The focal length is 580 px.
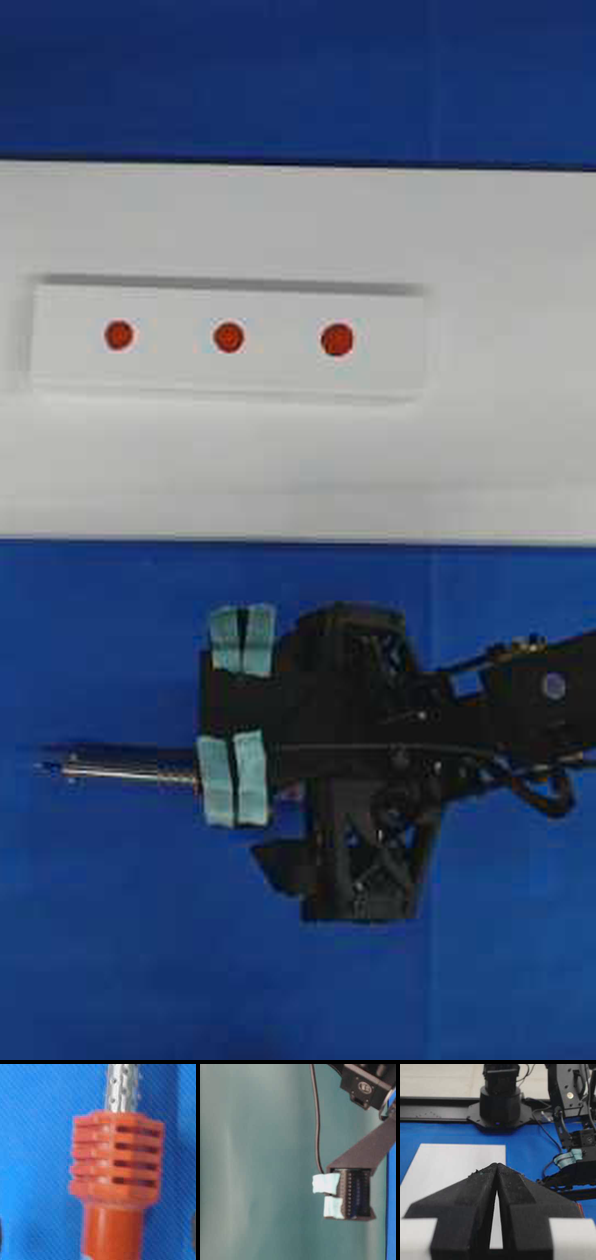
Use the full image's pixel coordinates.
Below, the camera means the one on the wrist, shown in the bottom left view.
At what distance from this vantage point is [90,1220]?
133 mm

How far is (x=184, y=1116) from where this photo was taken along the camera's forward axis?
0.15 meters

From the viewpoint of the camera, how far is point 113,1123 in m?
0.13

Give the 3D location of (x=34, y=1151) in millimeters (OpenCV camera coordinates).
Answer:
(-17, -3, 158)

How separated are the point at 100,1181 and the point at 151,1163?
1.3 centimetres

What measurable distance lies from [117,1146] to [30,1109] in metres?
0.04

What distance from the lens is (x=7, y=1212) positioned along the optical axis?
159mm

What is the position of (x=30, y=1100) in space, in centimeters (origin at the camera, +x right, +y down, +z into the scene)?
(-1.8, -1.7, 15.9)

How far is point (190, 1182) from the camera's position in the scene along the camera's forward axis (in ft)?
0.49

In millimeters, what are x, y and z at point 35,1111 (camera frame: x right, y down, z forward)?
(-17, -13, 159)

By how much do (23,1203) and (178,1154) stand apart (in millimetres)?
44

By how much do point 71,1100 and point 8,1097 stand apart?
0.02m

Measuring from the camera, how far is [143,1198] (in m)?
0.13

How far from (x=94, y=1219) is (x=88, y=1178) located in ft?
0.04

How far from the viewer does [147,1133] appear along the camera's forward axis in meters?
0.13

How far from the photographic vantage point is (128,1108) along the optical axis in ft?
0.44

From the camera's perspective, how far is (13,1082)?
160 mm
